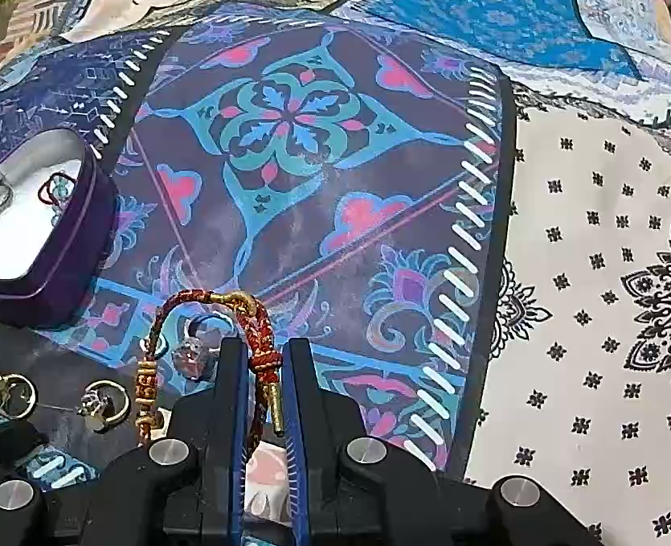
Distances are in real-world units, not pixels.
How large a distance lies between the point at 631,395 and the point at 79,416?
0.662 feet

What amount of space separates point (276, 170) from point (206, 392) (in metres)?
0.14

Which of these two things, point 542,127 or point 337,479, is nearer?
point 337,479

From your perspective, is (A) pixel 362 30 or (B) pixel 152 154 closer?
(B) pixel 152 154

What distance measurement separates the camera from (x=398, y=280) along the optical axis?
0.20 meters

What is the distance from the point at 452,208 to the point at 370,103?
0.222 feet

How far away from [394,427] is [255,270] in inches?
3.36

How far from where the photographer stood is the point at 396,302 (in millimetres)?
194

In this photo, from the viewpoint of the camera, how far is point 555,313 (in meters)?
0.18

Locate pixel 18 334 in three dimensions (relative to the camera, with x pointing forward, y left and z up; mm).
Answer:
(187, 139, -30)

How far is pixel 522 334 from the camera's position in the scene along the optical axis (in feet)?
0.60

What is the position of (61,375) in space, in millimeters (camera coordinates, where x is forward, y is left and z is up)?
(177, 110, -44)

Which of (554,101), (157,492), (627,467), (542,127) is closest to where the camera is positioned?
(157,492)

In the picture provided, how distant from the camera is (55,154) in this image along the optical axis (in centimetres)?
21.8

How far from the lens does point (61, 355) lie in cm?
18.3

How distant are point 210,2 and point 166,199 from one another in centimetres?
18.6

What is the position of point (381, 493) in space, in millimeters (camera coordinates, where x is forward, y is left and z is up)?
(75, -8, -36)

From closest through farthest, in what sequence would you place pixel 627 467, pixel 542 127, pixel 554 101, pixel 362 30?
pixel 627 467 → pixel 542 127 → pixel 554 101 → pixel 362 30

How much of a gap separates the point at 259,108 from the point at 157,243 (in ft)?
0.27

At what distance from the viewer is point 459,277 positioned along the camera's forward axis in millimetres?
195

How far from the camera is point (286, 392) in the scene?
0.334 ft

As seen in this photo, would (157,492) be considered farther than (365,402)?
No

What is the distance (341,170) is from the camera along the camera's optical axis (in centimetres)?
21.2
